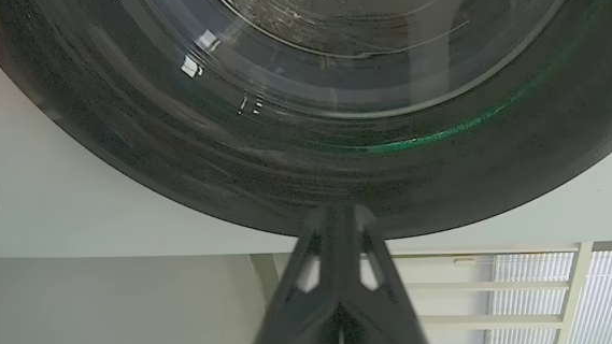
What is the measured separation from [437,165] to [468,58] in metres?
0.082

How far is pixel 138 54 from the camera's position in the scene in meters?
0.371

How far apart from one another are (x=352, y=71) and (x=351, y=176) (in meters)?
0.082

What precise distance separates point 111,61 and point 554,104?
12.04 inches

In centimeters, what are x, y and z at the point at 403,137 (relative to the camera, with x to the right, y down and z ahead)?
(7.5, -2.6, 39.1)

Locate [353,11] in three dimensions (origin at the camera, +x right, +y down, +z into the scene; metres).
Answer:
(0.037, -0.120, 0.389)

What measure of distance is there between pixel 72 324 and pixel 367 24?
70.0 cm

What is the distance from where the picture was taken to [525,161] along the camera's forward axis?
1.225 ft

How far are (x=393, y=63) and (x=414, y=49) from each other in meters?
0.019

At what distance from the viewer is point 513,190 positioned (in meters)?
0.381

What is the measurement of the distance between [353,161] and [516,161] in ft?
0.401

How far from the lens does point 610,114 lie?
1.115 ft

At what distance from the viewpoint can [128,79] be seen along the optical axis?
372mm

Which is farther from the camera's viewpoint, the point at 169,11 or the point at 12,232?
the point at 12,232

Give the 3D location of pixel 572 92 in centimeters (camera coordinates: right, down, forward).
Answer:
(18.5, -5.5, 34.5)

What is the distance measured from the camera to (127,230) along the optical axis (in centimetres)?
51.5

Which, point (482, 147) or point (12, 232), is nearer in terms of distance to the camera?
point (482, 147)

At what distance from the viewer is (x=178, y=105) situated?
38.7cm

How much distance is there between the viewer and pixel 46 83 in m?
0.372

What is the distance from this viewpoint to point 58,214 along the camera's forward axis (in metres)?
0.509
